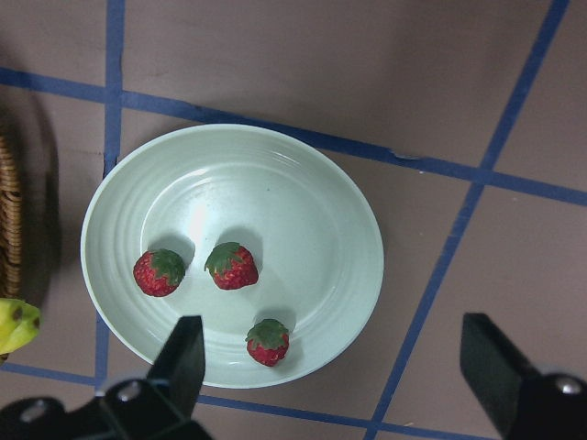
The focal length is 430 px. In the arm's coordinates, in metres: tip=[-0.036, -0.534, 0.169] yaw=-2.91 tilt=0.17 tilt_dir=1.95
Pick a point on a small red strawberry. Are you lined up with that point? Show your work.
Small red strawberry: pixel (231, 266)
Spot straight below the gripper: (317, 204)
Error right in the picture: about -0.056 m
Error up in the picture: about -0.034 m
Picture right, in the arm's axes = (cos(yaw), sin(yaw)) = (cos(-2.91), sin(-2.91)) = (-0.973, -0.230)
Picture up, in the arm's axes = (-sin(yaw), cos(yaw)) = (0.230, -0.973)
Move = error right * picture right + error up * picture up = -0.056 * (-0.973, -0.230) + (-0.034) * (0.230, -0.973) = (0.047, 0.046) m
Goal = tip + move = (-0.036, -0.534) + (0.047, 0.046) = (0.011, -0.488) m
Distance to move = sqrt(0.047^2 + 0.046^2) = 0.066 m
Lined up (within 0.02 m)? 0.066 >= 0.02, so no
